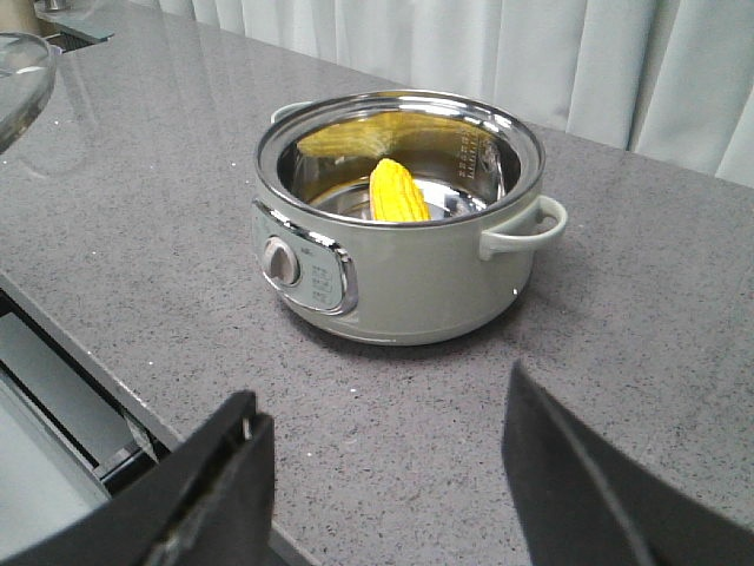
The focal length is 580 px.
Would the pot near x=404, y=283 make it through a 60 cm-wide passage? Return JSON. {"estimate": true}
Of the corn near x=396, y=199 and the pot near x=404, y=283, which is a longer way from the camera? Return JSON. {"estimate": "corn"}
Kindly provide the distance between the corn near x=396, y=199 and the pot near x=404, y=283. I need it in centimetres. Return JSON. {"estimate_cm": 10.4}
